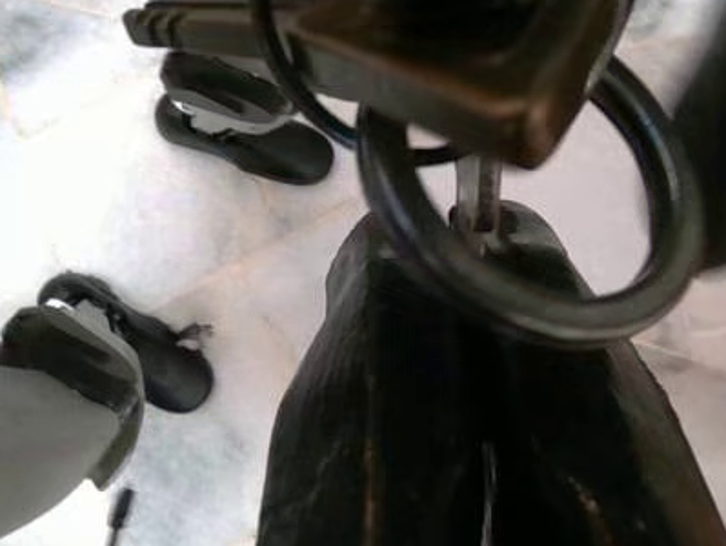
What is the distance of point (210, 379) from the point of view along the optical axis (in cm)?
72.1

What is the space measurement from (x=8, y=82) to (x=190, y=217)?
0.218 m

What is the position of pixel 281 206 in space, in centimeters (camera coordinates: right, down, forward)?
(-8.4, -7.0, 77.1)

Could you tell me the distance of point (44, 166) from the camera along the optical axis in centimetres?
73.2

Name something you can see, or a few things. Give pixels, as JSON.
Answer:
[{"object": "keys", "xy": [450, 48]}, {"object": "ring", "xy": [530, 230]}]

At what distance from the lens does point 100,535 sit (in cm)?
72.0

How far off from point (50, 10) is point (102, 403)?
53.5cm

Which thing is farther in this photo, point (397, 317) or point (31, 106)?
point (31, 106)

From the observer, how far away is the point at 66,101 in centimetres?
74.2

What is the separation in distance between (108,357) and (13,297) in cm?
38.3

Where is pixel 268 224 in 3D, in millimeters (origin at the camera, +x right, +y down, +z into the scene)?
(-96, -51, 767)

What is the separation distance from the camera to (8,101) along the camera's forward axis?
0.736 meters

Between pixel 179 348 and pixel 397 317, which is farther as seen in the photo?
pixel 179 348

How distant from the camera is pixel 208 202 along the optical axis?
74.7 centimetres

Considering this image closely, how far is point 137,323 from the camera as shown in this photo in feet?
2.254

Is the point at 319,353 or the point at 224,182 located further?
the point at 224,182

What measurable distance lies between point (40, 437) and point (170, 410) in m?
0.400

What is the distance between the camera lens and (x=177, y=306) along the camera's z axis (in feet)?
2.414
